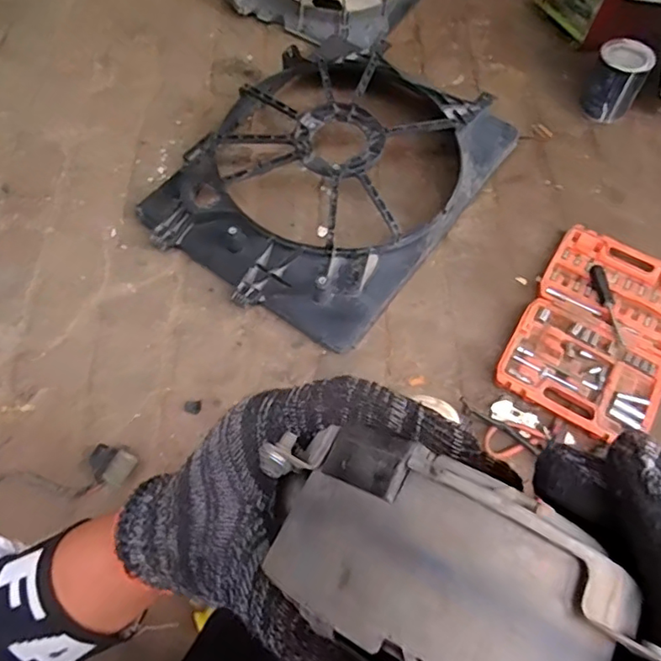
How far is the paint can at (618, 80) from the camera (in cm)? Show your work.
Edges: (638, 40), (591, 119)
Physical span ≈ 19.3 cm
Span in pixels = √((638 − 591)² + (119 − 40)²) = 92 px
Focal length ≈ 560 px
Depth = focal length × physical span / span in pixels = 560 × 19.3 / 92 = 117.5 cm
